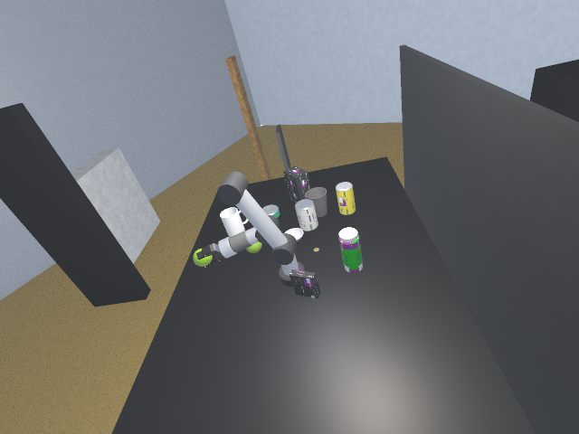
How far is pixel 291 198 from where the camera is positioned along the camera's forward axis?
56.31 inches

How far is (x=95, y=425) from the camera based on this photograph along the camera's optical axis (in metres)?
1.751

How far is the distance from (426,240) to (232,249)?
2.127 feet

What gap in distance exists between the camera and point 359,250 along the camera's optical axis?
0.977m

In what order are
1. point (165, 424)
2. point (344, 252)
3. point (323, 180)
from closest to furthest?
point (165, 424) < point (344, 252) < point (323, 180)

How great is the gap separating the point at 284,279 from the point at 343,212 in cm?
41.4

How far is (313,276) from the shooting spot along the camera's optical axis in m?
0.926

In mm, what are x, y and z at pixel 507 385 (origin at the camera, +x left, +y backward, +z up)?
(-455, -663, -353)

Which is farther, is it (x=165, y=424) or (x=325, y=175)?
(x=325, y=175)

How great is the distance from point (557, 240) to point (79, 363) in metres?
2.637

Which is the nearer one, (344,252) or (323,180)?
(344,252)

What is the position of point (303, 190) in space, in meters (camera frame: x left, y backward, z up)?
(-0.059, -1.341, 0.113)

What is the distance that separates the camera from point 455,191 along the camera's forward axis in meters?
1.007

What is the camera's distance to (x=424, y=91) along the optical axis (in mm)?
1132

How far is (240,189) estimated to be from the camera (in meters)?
0.862

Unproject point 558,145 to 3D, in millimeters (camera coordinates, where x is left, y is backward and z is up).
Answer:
(-445, -523, 119)

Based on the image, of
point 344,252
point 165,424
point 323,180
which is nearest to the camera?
point 165,424

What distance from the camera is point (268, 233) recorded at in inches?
37.02

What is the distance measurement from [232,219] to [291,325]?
0.546 meters

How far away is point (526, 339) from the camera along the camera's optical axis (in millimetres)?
731

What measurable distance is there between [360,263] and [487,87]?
571 millimetres

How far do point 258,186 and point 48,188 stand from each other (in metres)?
1.345
